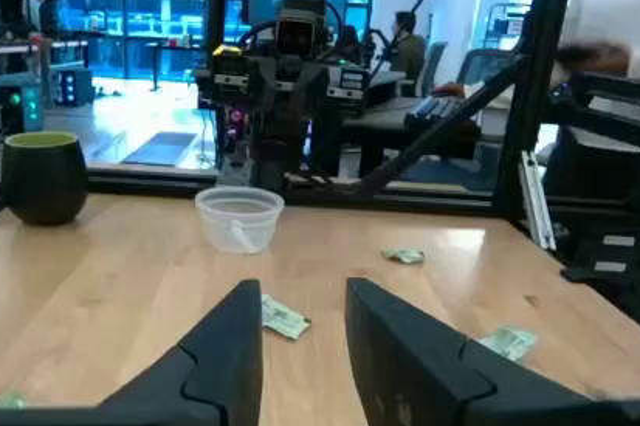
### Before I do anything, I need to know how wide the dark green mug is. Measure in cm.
9.8

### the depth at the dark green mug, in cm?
59.1

